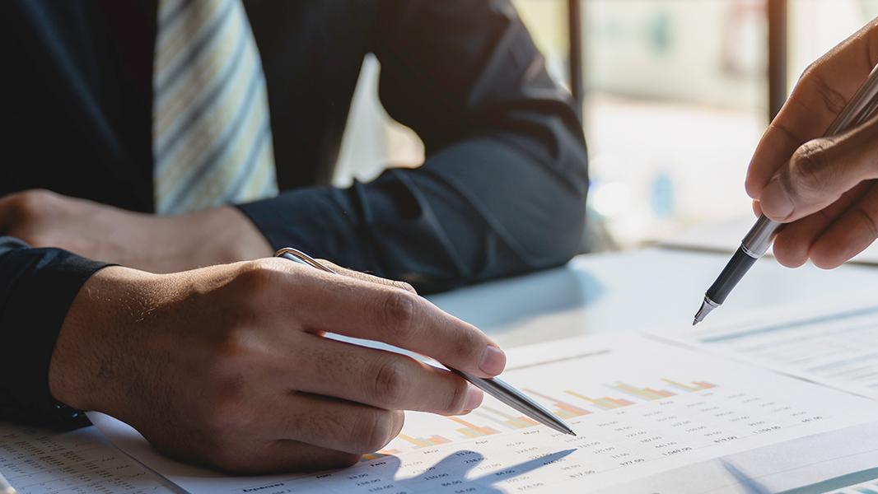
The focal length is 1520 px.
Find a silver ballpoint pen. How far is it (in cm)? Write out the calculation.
Pixel: (484, 384)
Opposite edges: (279, 250), (576, 434)
Span in pixels = √((576 - 279)² + (434 - 250)²) = 349 px
Physical span ≈ 12.5 cm
Distance = focal length · physical span / span in pixels = 1520 · 12.5 / 349 = 54.4 cm
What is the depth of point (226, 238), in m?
0.771
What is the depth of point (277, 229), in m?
0.792
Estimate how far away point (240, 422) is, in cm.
51.9
